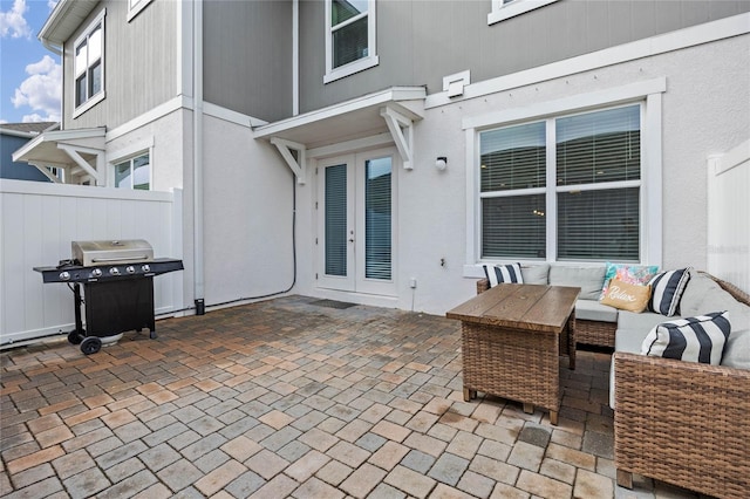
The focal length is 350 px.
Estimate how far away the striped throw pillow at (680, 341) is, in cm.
155.9
